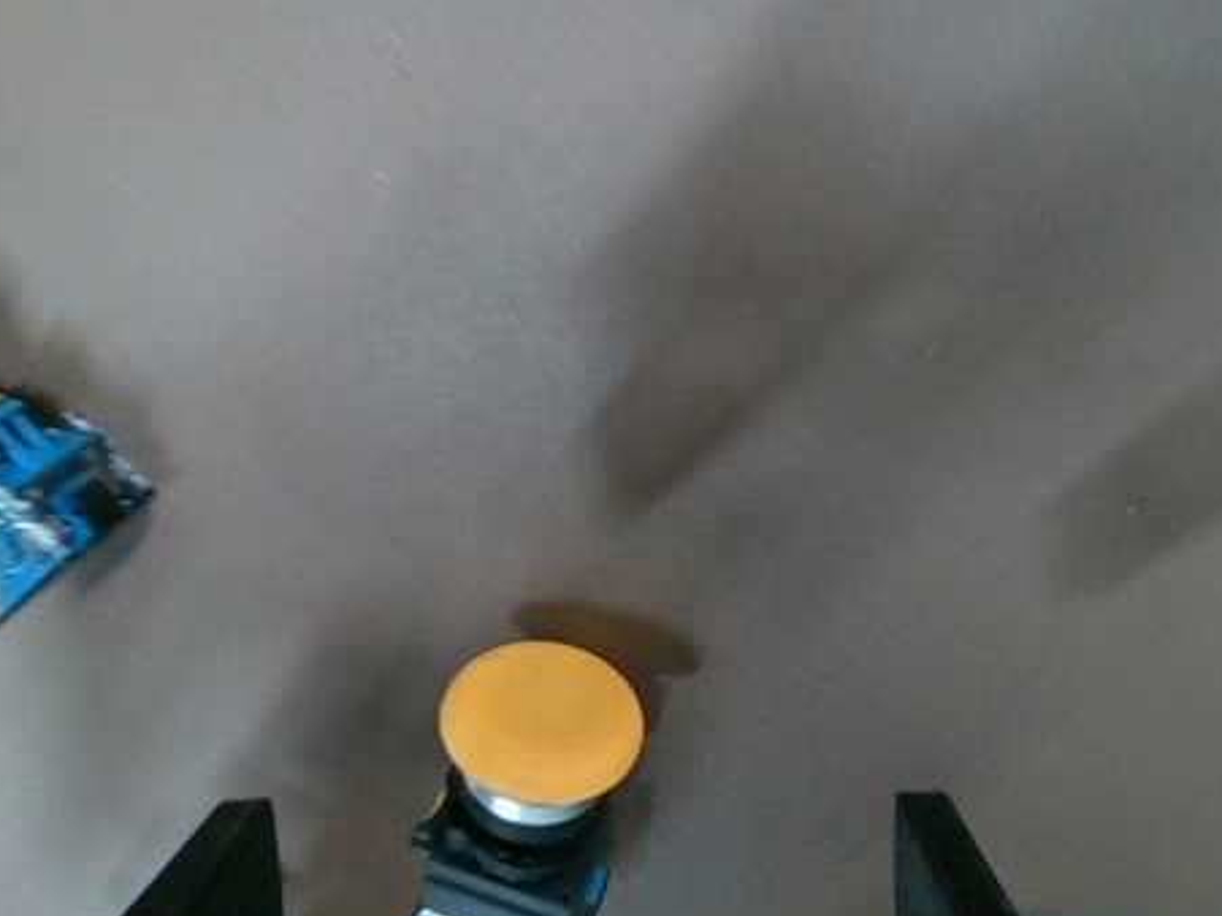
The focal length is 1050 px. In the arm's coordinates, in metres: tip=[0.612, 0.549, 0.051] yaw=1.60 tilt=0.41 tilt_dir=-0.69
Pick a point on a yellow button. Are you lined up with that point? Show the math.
Yellow button: at (537, 719)
Where the gripper would land: (671, 628)
Error right in the picture: about -0.020 m
Error up in the picture: about -0.008 m
Picture right, in the arm's axes = (cos(yaw), sin(yaw)) = (cos(1.60), sin(1.60)) = (-0.029, 1.000)
Picture up, in the arm's axes = (-sin(yaw), cos(yaw)) = (-1.000, -0.029)
Move = error right * picture right + error up * picture up = -0.020 * (-0.029, 1.000) + (-0.008) * (-1.000, -0.029) = (0.009, -0.020) m
Goal = tip + move = (0.612, 0.549) + (0.009, -0.020) = (0.621, 0.529) m
Distance to move = sqrt(0.009^2 + (-0.020)^2) = 0.022 m
Lined up (within 0.02 m)? 0.022 >= 0.02, so no
